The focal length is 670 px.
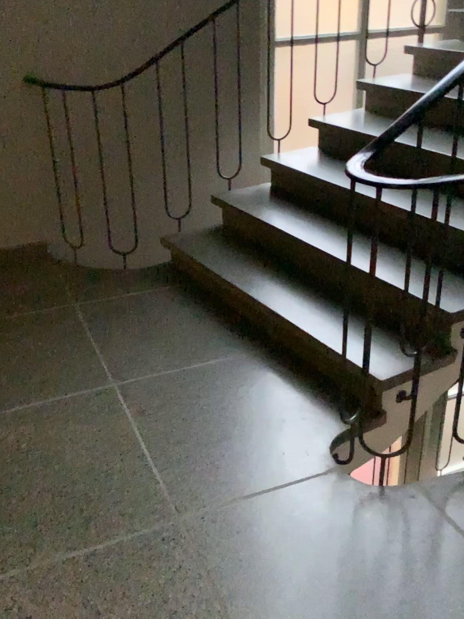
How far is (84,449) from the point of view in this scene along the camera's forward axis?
7.08 ft

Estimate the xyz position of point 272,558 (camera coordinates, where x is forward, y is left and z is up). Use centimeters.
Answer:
(176, -10, -63)

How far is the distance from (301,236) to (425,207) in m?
0.52

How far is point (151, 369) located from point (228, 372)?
29 centimetres

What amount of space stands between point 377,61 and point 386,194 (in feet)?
5.29

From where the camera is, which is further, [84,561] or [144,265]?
[144,265]

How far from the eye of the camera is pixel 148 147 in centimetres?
362

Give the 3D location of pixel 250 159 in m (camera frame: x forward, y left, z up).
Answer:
(3.76, -0.10, 0.84)

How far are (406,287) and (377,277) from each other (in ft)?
0.67

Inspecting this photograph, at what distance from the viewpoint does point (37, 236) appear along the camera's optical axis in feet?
11.7

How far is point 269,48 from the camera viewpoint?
341 centimetres

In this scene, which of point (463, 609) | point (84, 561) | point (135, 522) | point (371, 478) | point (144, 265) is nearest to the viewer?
point (463, 609)

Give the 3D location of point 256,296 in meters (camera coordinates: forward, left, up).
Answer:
(2.73, -0.10, 0.05)

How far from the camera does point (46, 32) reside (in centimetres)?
317

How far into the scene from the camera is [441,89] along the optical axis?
217 cm

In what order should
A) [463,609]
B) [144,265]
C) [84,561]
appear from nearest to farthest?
[463,609] < [84,561] < [144,265]

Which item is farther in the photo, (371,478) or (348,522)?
(371,478)

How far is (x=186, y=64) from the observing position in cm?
353

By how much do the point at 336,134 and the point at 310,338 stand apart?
1419 millimetres

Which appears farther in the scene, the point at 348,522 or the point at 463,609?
the point at 348,522

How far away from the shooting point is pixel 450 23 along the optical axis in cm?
398

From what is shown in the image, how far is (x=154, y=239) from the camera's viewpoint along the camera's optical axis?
11.6 ft

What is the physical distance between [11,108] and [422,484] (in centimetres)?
255
